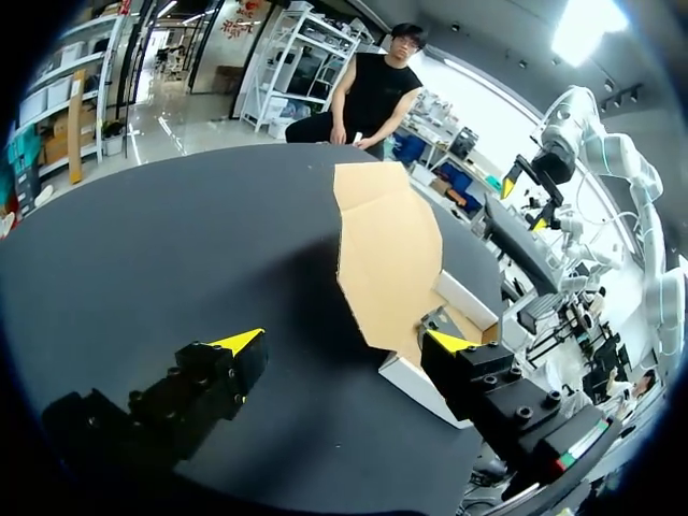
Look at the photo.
Q1. Quick one: the box near [414, 383] or pixel [531, 191], which is farther out from the camera?
A1. pixel [531, 191]

Q2. i need the depth for pixel [326, 188]
Give it in millimetres.
A2. approximately 446 millimeters

Q3. How far off is pixel [382, 148] from whoever took this picture? Give it in millimetres.
A3. approximately 1271 millimeters

Q4. How distant is pixel [531, 191] from the box near [414, 383]? Give it in millimetres.
A4. approximately 4875 millimeters

Q5. Determine the distance from pixel [382, 148] to pixel [507, 355]. Give it in millimetres.
A5. approximately 1393 millimeters

Q6. How much distance separates the camera from pixel [409, 249]? Give it in millimetres.
A6. approximately 250 millimeters

Q7. Which is closer: pixel [380, 65], pixel [211, 349]?
A7. pixel [211, 349]

Q8. Work out how far pixel [409, 249] is from pixel [326, 188]. Give it in millimetres.
A8. approximately 258 millimeters

